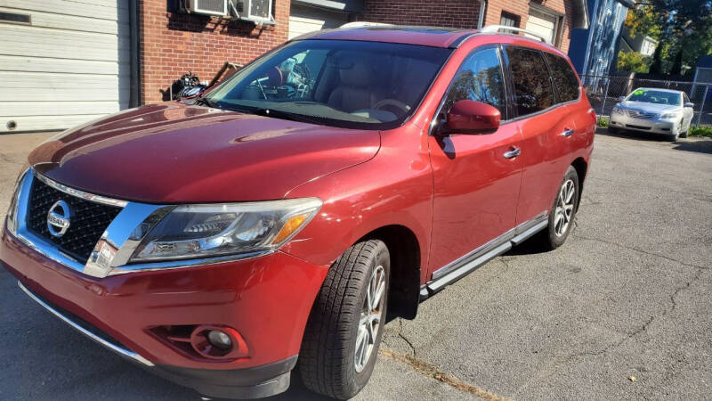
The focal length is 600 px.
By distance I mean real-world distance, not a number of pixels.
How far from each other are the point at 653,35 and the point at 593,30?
23284mm

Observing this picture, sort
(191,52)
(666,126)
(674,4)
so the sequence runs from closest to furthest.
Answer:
(191,52)
(666,126)
(674,4)

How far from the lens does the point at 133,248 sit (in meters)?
2.27

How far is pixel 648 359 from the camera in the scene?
3.59 meters

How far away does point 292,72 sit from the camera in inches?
155

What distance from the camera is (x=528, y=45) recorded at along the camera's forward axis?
4.72 m

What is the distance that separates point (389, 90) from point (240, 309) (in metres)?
1.74

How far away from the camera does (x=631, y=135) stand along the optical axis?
59.5 feet

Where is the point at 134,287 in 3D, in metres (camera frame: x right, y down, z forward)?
(-0.84, 0.33, 2.26)

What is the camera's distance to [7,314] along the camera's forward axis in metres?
3.50

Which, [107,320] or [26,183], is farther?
[26,183]

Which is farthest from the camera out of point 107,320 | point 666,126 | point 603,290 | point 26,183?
point 666,126

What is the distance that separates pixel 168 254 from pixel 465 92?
2.14 metres

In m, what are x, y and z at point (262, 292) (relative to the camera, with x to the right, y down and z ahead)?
(-0.36, 0.35, 2.28)

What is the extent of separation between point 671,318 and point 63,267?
390cm

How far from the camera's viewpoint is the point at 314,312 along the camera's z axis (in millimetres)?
2543

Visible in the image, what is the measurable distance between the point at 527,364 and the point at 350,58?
2144mm

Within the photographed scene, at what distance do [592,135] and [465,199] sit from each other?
282 centimetres

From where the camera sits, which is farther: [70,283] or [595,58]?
[595,58]

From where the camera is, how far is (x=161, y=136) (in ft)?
9.25

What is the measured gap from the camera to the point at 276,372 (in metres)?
2.42

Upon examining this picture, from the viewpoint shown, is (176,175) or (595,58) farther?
(595,58)

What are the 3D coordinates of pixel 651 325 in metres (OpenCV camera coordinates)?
(2.02, 0.85, 4.08)
